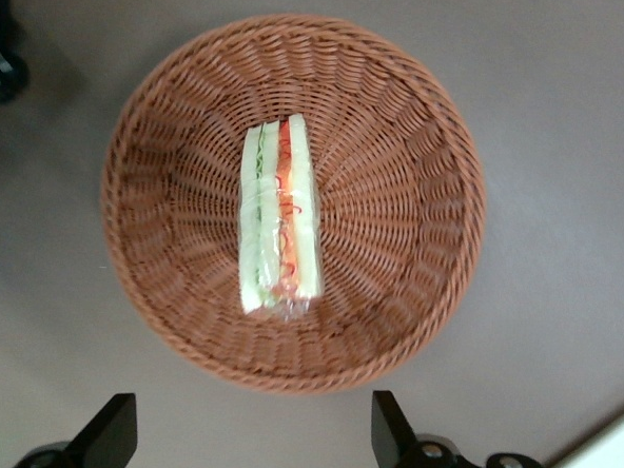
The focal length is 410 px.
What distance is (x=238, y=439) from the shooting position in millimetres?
419

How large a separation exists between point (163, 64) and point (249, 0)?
0.315 feet

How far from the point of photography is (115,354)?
1.334 feet

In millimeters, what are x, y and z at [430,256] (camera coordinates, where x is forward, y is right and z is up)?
(337, 98, -19)

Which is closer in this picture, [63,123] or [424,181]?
[424,181]

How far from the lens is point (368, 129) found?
12.96 inches

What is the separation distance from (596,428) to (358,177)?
33.7cm

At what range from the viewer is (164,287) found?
35.0 centimetres

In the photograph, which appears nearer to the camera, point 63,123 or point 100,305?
point 63,123

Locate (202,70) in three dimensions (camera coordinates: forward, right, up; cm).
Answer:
(29.7, -7.9, 11.9)

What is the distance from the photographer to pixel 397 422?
12.2 cm

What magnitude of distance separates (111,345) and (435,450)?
38.4 centimetres

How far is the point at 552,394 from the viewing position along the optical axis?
38.6 centimetres

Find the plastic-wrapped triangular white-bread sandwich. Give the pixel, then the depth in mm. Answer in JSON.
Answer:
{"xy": [278, 217], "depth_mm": 266}

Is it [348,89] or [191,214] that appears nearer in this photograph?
[348,89]

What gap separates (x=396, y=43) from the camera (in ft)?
1.07

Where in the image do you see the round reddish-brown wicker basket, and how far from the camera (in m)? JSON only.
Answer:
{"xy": [415, 170], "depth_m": 0.338}

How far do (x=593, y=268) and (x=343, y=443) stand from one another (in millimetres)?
289

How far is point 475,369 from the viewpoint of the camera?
38.5cm
